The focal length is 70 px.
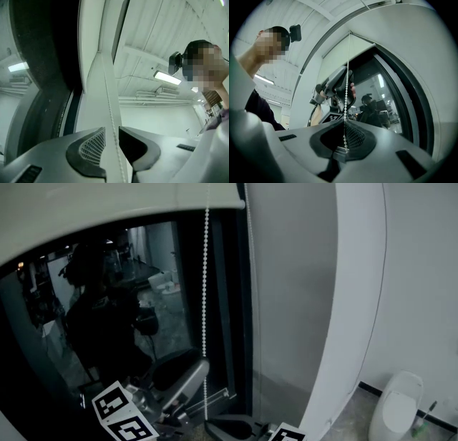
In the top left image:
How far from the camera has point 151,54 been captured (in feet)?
4.377

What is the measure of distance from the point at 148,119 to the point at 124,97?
1.440m

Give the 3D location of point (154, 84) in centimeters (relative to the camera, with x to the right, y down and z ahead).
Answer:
(150.9, -28.5, 228.1)

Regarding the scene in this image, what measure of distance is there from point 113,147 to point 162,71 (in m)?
2.421

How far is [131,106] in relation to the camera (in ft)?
8.498

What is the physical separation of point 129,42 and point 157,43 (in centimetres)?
71.9

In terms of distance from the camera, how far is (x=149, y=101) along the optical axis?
2.382m

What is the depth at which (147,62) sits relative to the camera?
1668 mm

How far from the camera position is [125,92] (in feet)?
8.250

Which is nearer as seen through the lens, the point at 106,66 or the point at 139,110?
the point at 106,66

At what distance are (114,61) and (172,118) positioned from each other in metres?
3.830

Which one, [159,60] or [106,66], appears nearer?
[106,66]

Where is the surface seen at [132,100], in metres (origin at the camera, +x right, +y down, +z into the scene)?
(0.626, 0.292, 2.219)

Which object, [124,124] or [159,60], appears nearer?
[159,60]

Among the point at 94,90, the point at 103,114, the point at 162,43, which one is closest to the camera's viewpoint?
the point at 103,114

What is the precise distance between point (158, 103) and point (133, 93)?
1.426m

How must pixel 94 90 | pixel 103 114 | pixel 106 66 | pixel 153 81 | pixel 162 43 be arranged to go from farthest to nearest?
pixel 153 81 → pixel 162 43 → pixel 106 66 → pixel 94 90 → pixel 103 114

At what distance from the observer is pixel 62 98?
243 mm

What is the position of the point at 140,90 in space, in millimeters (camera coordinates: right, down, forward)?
(1005, -64, 2460)

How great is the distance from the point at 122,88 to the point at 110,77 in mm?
1793

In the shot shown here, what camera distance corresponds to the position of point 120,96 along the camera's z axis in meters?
2.631

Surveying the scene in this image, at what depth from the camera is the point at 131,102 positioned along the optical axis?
223.1cm

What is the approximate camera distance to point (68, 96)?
28.8 cm
